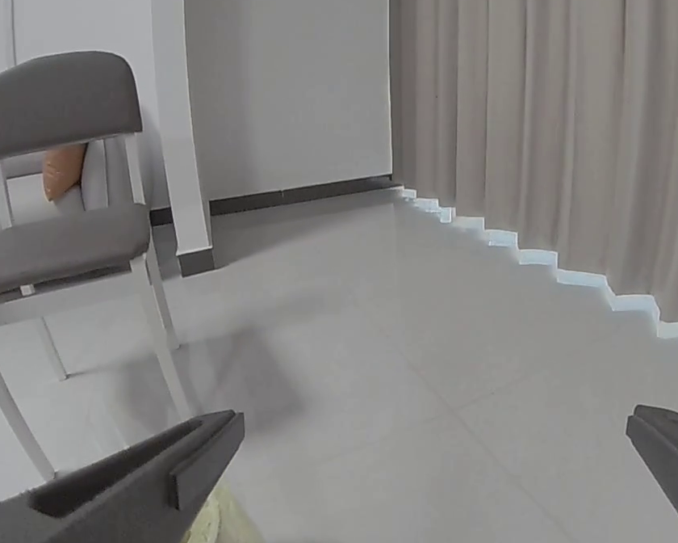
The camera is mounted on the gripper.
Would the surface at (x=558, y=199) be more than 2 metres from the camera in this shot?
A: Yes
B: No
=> B
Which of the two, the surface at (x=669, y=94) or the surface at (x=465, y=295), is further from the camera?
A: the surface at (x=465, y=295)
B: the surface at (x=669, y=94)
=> A
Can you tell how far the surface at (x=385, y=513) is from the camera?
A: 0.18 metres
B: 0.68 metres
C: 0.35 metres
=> B
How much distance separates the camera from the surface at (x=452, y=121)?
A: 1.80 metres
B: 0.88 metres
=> A
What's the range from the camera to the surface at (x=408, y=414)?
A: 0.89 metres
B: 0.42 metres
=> A
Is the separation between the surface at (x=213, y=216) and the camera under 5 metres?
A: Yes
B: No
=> A
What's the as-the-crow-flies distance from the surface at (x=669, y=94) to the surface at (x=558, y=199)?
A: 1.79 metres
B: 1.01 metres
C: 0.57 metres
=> C
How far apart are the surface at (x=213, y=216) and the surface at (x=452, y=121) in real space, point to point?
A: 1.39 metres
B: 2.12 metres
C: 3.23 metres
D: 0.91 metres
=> A
